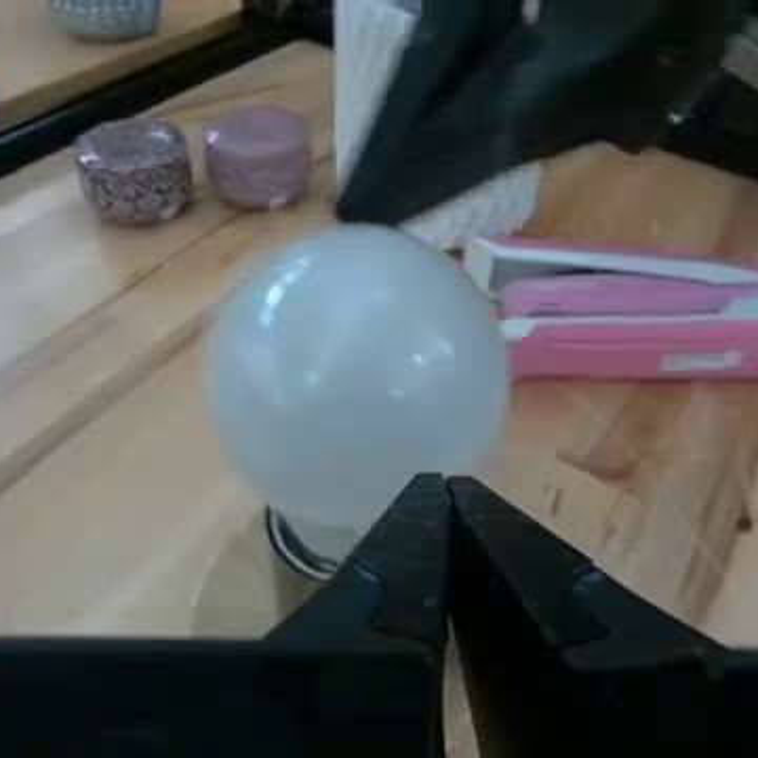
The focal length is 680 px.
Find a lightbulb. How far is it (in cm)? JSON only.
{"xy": [356, 356], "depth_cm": 11.2}
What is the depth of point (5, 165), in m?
0.42
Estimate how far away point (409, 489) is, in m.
0.10
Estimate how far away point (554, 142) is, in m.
0.15
